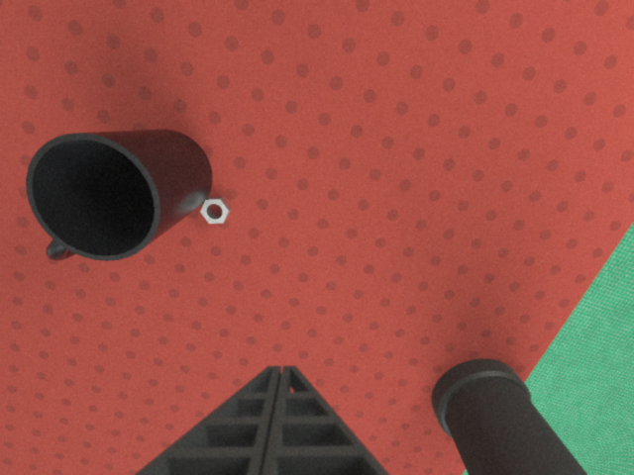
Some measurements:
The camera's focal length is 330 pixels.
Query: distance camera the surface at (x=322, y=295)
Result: 29.7 cm
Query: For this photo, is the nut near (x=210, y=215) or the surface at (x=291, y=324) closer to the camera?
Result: the nut near (x=210, y=215)
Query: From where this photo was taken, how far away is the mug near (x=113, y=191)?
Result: 23.5 cm
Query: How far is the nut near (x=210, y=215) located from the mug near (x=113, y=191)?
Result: 6.8 cm
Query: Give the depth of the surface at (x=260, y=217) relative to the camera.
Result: 27.3 cm
